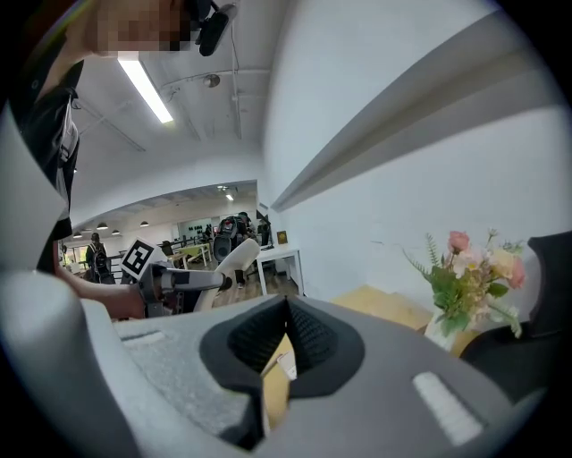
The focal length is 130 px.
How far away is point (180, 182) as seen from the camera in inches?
98.24

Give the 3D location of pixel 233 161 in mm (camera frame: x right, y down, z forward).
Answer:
(-1181, -1492, 2761)

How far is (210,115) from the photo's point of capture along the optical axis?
76.85 inches

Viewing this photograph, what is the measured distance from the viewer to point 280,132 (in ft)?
4.311

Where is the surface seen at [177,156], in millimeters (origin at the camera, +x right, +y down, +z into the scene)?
(-2534, -1648, 2438)

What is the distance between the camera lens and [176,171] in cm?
245.4

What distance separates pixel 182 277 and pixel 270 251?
1.902 metres

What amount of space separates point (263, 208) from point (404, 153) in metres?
3.051

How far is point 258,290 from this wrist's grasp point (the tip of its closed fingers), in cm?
263.3

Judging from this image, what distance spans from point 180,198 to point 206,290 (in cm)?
545.8

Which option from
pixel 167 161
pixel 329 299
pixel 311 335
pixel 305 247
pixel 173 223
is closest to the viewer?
pixel 311 335

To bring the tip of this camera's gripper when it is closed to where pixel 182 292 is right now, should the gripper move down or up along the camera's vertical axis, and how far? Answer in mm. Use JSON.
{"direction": "down", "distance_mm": 55}

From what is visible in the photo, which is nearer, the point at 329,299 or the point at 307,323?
the point at 307,323

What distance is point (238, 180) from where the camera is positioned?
2797 mm

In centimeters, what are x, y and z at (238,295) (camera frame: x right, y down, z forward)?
(-90.4, 128.4, 231.7)

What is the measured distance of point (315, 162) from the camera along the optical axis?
0.807 meters

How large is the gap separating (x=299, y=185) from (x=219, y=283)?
52.36 inches

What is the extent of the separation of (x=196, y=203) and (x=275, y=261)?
3.683 meters

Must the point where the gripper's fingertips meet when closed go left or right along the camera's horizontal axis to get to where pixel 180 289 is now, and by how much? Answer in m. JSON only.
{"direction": "left", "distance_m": 0.156}

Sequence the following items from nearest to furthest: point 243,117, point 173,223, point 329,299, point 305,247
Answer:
point 329,299 → point 305,247 → point 243,117 → point 173,223

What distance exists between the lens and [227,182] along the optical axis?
274.4cm

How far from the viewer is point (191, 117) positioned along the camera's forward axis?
6.012ft

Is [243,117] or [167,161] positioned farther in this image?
[167,161]

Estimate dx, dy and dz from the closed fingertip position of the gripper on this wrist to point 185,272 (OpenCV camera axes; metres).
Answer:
(-0.150, 0.017, 0.071)

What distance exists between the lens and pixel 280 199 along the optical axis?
2010 millimetres

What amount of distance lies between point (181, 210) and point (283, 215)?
4.188m

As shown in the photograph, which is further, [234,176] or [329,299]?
[234,176]
